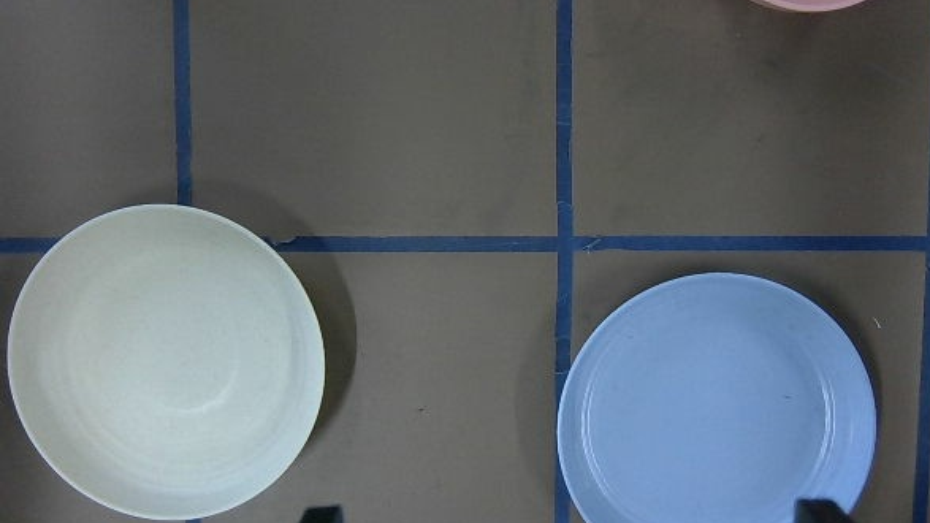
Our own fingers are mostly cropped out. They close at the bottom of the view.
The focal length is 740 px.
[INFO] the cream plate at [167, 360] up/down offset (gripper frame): down by 4.7 cm
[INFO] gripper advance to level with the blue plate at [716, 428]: 31.8 cm
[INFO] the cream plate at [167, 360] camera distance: 48.0 cm
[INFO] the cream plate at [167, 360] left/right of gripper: left
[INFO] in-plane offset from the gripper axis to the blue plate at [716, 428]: right by 12.3 cm, then down by 9.3 cm
